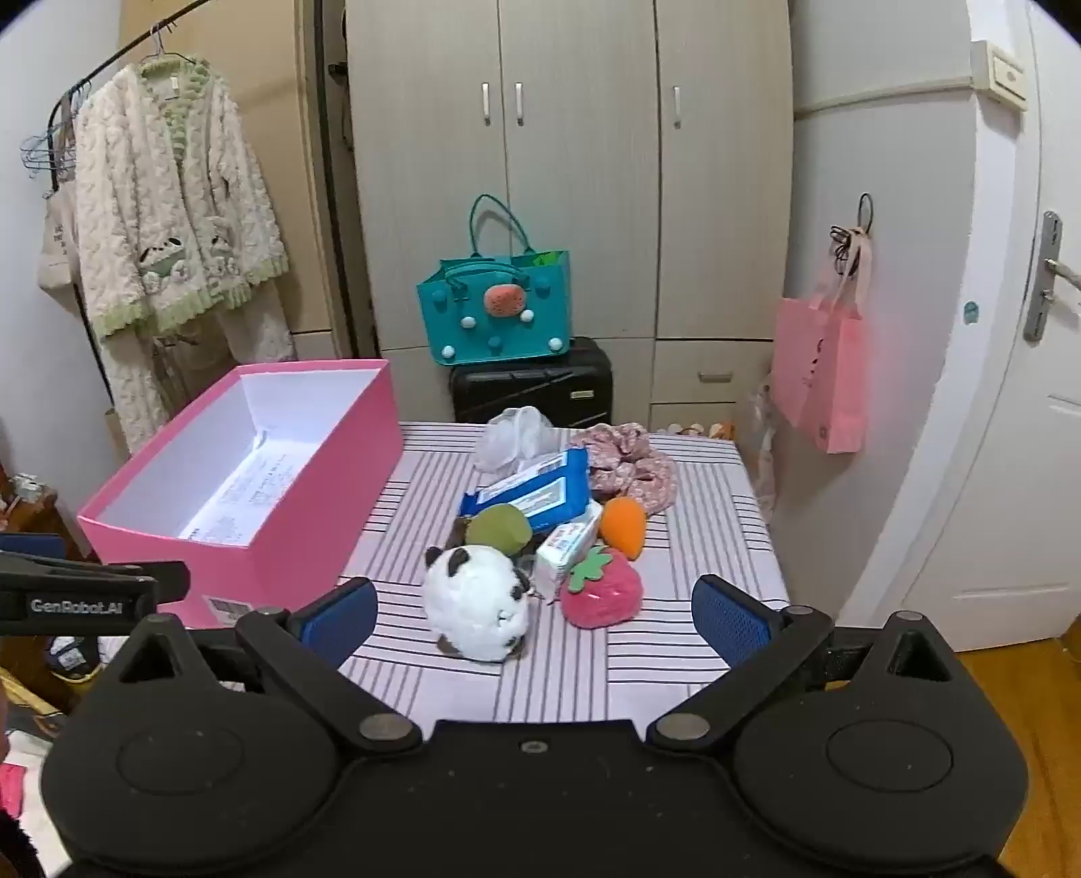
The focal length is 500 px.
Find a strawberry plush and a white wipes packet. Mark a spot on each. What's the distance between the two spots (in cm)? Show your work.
Strawberry plush: pixel (602, 595), depth ≈ 33.6 cm
White wipes packet: pixel (568, 544), depth ≈ 36.4 cm
Difference in the image plane ≈ 3.8 cm
Depth difference = 36.4 − 33.6 = 2.8 cm
Straight-line distance = √(difference in the image plane² + depth difference²) = √(3.8² + 2.8²) = 4.7 cm
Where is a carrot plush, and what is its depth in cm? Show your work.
Position in the image: (623, 524)
Edges: (600, 523), (646, 531)
Span in the image = √((646 − 600)² + (531 − 523)²) = 47 px
True span ≈ 3.8 cm
Distance from the camera = focal length × true span / span in the image = 500 × 3.8 / 47 = 40.4 cm
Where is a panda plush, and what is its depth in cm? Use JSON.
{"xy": [480, 605], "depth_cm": 29.8}
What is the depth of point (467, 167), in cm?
97.3
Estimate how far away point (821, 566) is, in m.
0.984
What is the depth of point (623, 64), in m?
0.830
